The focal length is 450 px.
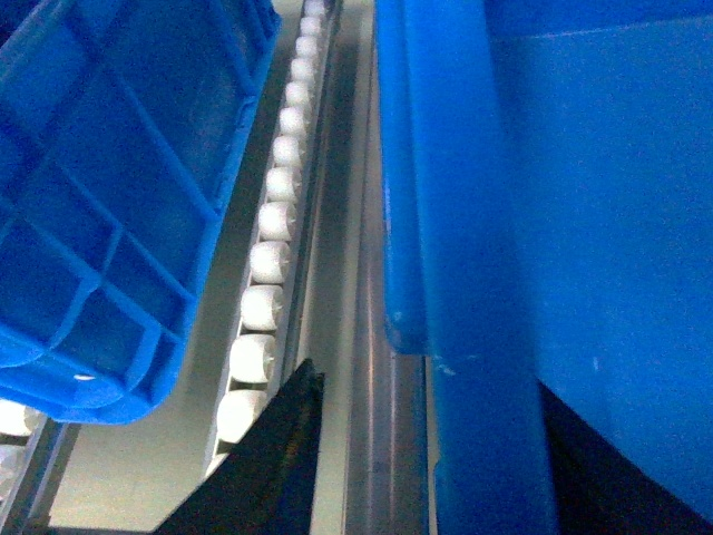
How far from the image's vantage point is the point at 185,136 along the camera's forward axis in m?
0.277

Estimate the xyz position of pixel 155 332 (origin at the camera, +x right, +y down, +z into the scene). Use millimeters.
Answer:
(-115, 30, 246)

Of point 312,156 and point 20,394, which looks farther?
point 312,156

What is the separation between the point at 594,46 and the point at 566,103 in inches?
1.65

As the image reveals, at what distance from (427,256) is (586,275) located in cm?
18.0

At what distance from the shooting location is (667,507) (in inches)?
2.47

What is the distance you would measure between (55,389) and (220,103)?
22.1 cm

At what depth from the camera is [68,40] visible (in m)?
0.188

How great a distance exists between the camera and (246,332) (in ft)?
0.970

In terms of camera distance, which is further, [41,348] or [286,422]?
[41,348]

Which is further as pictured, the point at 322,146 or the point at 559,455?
the point at 322,146

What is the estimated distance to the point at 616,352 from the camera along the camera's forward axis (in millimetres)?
203

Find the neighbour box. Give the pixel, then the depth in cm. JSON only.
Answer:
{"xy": [113, 201], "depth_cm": 21.1}

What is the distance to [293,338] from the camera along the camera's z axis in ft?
0.966

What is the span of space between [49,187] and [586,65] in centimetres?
27.3

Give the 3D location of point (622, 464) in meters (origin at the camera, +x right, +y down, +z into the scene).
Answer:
(0.040, 0.029, 0.069)

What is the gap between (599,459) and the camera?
0.228 ft

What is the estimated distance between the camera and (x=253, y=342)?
27.6cm

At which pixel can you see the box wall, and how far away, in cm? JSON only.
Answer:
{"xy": [446, 280], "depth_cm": 6.5}
